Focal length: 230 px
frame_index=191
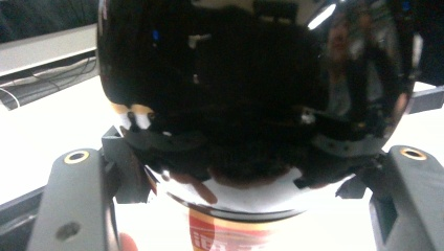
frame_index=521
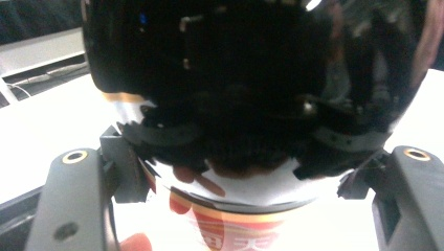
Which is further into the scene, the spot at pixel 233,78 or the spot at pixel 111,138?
the spot at pixel 111,138
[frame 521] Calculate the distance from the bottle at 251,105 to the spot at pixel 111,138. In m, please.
0.055 metres
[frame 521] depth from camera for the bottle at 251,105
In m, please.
0.053 metres
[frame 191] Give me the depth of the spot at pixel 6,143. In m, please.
0.236 metres
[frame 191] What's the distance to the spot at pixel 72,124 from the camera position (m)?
0.315 metres
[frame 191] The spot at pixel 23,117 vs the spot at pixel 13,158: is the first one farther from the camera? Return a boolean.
true
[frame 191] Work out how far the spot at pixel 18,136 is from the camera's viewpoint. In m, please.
0.251 metres
